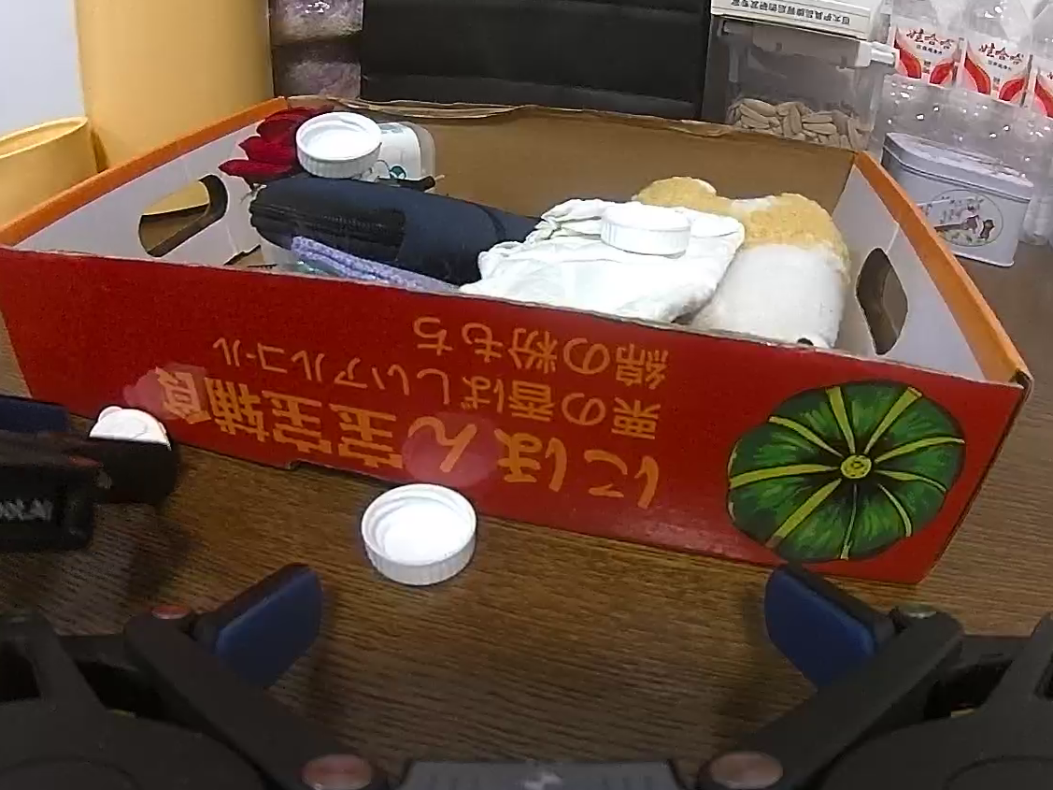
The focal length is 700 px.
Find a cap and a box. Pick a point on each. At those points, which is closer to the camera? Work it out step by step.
Cap: pixel (419, 526), depth: about 17.9 cm
Box: pixel (851, 459), depth: about 15.5 cm
Depths: 15.5 < 17.9
Closer: box
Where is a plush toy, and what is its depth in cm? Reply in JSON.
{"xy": [783, 286], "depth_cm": 22.6}
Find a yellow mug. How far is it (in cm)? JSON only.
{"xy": [15, 172], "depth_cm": 29.9}
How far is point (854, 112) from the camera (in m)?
0.403
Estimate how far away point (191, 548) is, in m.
0.178
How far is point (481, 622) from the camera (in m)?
0.167
